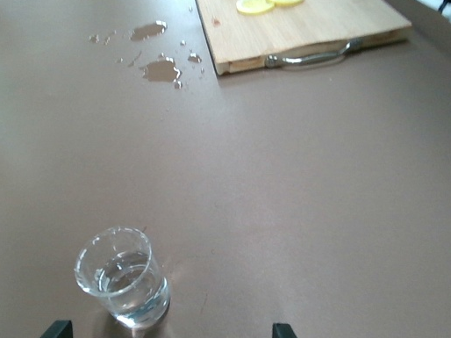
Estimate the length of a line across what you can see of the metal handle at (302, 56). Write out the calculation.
True span ≈ 11.7 cm
Edge pixels: (265, 64), (359, 46)
Span in pixels = √((359 - 265)² + (64 - 46)²) = 96 px
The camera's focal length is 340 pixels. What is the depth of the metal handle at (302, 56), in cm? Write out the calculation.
Depth = focal length · true span / span in pixels = 340 · 11.7 / 96 = 41.4 cm
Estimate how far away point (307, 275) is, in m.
0.24
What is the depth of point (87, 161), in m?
0.36
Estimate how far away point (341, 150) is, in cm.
31.3
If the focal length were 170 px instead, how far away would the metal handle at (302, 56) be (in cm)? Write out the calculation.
Depth = focal length · true span / span in pixels = 170 · 11.7 / 96 = 20.7 cm
